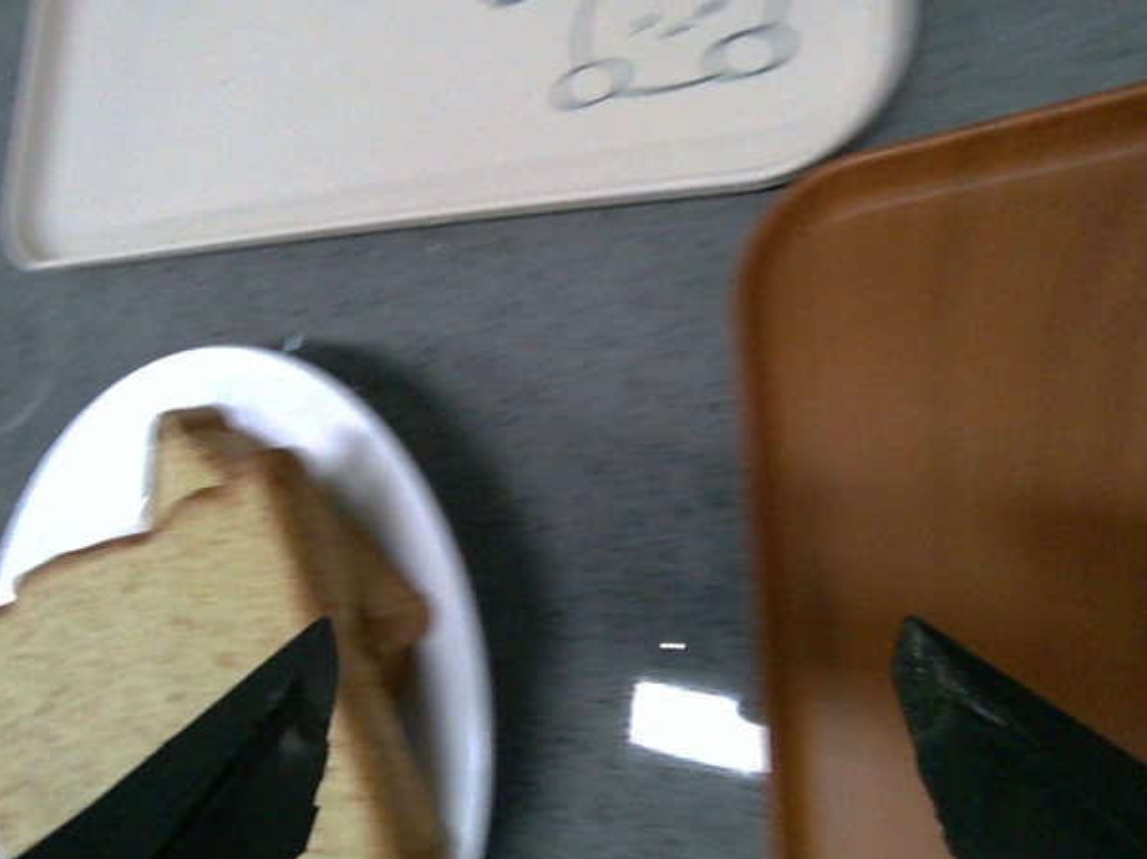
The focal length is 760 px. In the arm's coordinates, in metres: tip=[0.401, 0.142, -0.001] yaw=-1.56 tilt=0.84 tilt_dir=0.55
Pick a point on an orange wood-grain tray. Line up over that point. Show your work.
Orange wood-grain tray: at (942, 328)
Spot straight below the gripper: (750, 621)
Error right in the picture ≈ 0.043 m
Error up in the picture ≈ 0.063 m
Picture right, in the arm's axes = (cos(yaw), sin(yaw)) = (cos(-1.56), sin(-1.56)) = (0.011, -1.000)
Picture up, in the arm's axes = (-sin(yaw), cos(yaw)) = (1.000, 0.011)
Move = error right · picture right + error up · picture up = 0.043 · (0.011, -1.000) + 0.063 · (1.000, 0.011) = (0.063, -0.042) m
Goal = tip + move = (0.401, 0.142) + (0.063, -0.042) = (0.464, 0.100) m
Distance to move = √(0.063² + (-0.042)²) = 0.076 m
Lined up before the move (within 0.02 m)? 0.076 ≥ 0.02, so no
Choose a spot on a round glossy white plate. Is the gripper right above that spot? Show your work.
Round glossy white plate: at (86, 494)
Spot straight below the gripper: (750, 621)
Error right in the picture ≈ -0.237 m
Error up in the picture ≈ 0.039 m
Picture right, in the arm's axes = (cos(yaw), sin(yaw)) = (cos(-1.56), sin(-1.56)) = (0.011, -1.000)
Picture up, in the arm's axes = (-sin(yaw), cos(yaw)) = (1.000, 0.011)
Move = error right · picture right + error up · picture up = -0.237 · (0.011, -1.000) + 0.039 · (1.000, 0.011) = (0.036, 0.237) m
Goal = tip + move = (0.401, 0.142) + (0.036, 0.237) = (0.437, 0.379) m
Distance to move = √(0.036² + 0.237²) = 0.240 m
Lined up (within 0.02 m)? 0.240 ≥ 0.02, so no
